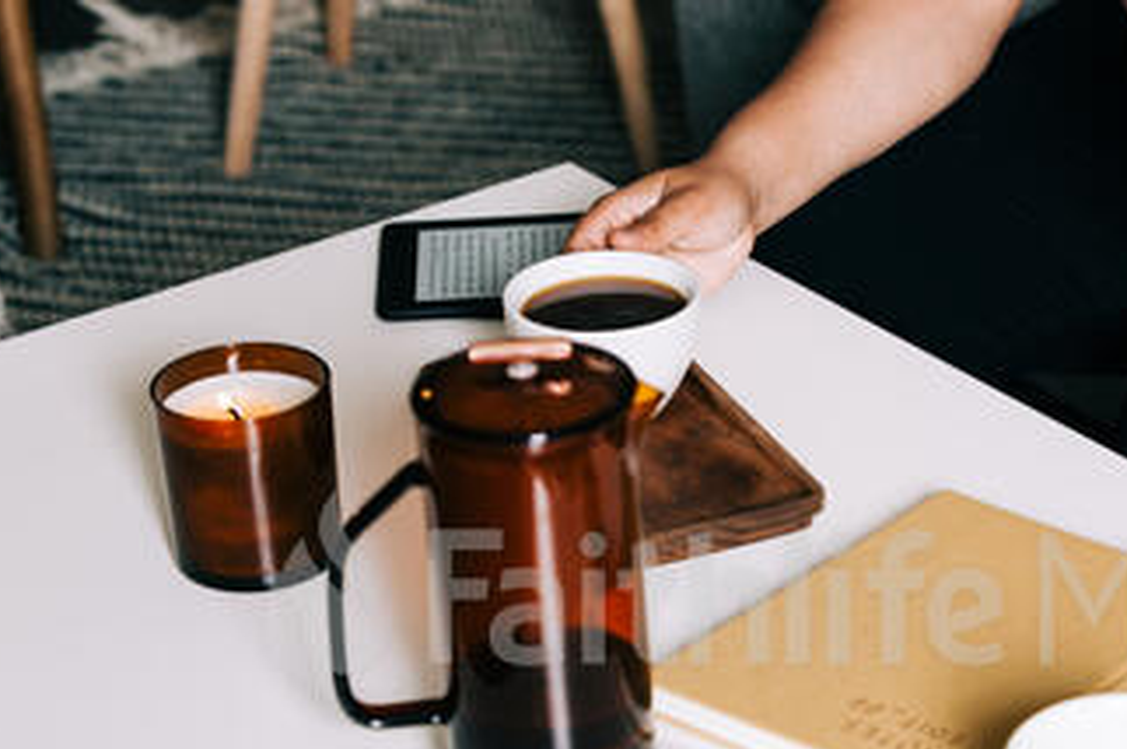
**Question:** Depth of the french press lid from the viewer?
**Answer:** approx. 133 centimeters

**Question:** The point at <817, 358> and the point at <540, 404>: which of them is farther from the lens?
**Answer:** the point at <817, 358>

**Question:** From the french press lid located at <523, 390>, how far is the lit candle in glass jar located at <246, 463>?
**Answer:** approx. 21 centimeters

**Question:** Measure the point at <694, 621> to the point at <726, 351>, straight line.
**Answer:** approx. 23 centimeters

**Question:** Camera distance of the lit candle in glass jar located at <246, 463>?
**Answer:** approx. 149 centimeters

